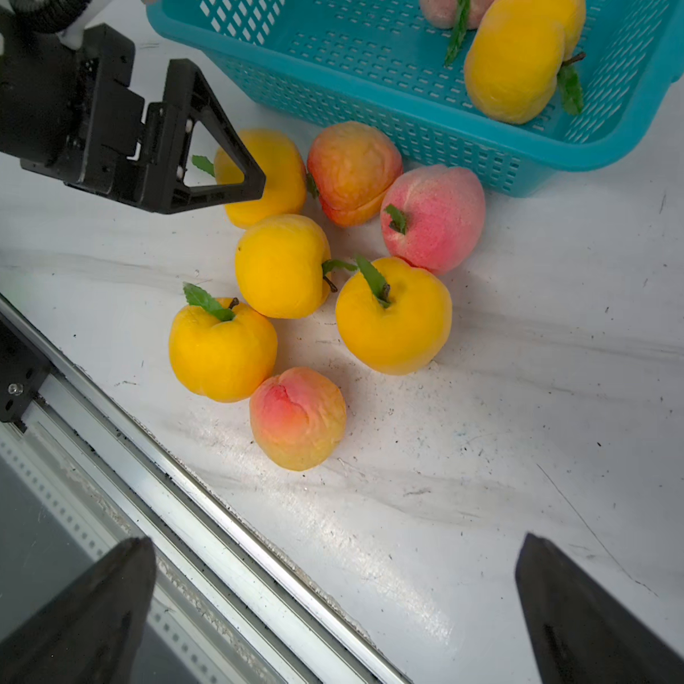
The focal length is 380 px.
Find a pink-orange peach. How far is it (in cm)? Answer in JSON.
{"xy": [355, 160], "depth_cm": 27.7}
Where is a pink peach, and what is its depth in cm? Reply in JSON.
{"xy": [298, 404], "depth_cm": 25.0}
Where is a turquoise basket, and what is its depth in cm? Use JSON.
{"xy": [332, 86], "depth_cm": 24.4}
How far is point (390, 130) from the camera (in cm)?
29.0
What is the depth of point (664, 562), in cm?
24.6
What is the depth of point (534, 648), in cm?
8.8
